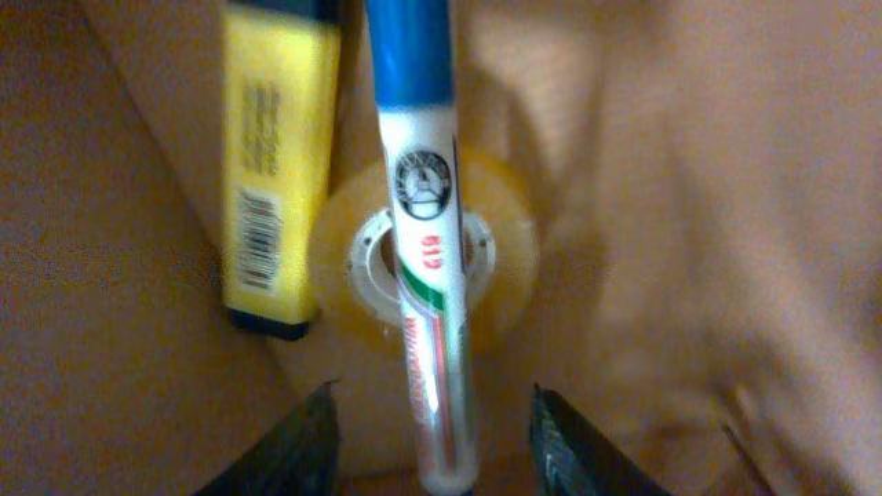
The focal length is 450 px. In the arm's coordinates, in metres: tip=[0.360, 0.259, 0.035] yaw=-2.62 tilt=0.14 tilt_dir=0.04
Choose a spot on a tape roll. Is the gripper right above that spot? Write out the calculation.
Tape roll: pixel (350, 240)
Where the gripper would land: (453, 316)
Gap right in the picture ≈ -0.023 m
Gap up in the picture ≈ 0.030 m
Picture right, in the arm's axes = (cos(yaw), sin(yaw)) = (cos(-2.62), sin(-2.62)) = (-0.867, -0.498)
Picture up, in the arm's axes = (-sin(yaw), cos(yaw)) = (0.498, -0.867)
Move = gap right · picture right + gap up · picture up = -0.023 · (-0.867, -0.498) + 0.030 · (0.498, -0.867) = (0.035, -0.015) m
Target = tip + move = (0.360, 0.259) + (0.035, -0.015) = (0.395, 0.244) m
Length of the move = √(0.035² + (-0.015)²) = 0.038 m
Lined up (within 0.02 m)? 0.038 ≥ 0.02, so no
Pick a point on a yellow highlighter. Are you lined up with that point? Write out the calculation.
Yellow highlighter: pixel (283, 35)
Where the gripper would land: (453, 316)
Gap right in the picture ≈ -0.036 m
Gap up in the picture ≈ 0.075 m
Picture right, in the arm's axes = (cos(yaw), sin(yaw)) = (cos(-2.62), sin(-2.62)) = (-0.867, -0.498)
Picture up, in the arm's axes = (-sin(yaw), cos(yaw)) = (0.498, -0.867)
Move = gap right · picture right + gap up · picture up = -0.036 · (-0.867, -0.498) + 0.075 · (0.498, -0.867) = (0.069, -0.047) m
Target = tip + move = (0.360, 0.259) + (0.069, -0.047) = (0.429, 0.212) m
Length of the move = √(0.069² + (-0.047)²) = 0.083 m
Lined up (within 0.02 m)? 0.083 ≥ 0.02, so no
